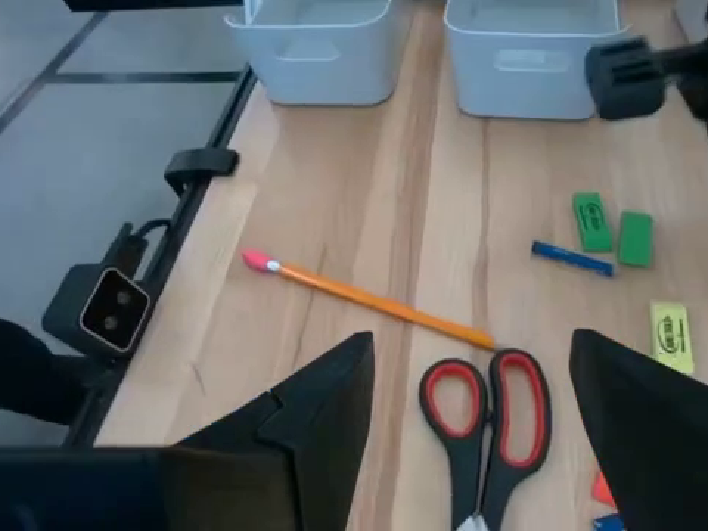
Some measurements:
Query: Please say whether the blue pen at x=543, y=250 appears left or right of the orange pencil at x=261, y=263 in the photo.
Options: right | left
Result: right
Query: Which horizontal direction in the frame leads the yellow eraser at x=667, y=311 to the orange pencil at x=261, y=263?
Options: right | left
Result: left
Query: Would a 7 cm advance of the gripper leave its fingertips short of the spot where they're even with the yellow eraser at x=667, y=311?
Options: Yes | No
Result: Yes
